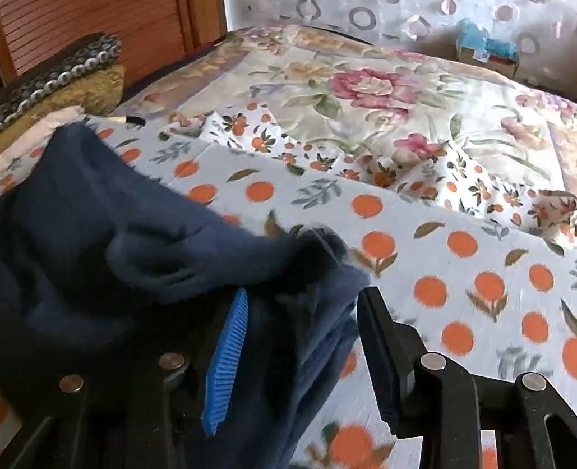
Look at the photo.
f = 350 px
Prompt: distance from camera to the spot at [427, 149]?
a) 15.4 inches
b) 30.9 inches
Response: b

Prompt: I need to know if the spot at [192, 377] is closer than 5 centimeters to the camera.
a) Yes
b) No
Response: b

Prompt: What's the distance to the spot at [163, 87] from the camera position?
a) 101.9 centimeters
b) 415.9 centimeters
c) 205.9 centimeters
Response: a

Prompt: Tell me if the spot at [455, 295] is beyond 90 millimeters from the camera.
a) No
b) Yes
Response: b

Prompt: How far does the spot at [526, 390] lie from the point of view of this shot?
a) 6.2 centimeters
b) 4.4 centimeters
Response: a

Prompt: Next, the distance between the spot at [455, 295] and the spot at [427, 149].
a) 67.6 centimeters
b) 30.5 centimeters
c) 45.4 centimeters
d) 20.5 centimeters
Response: a

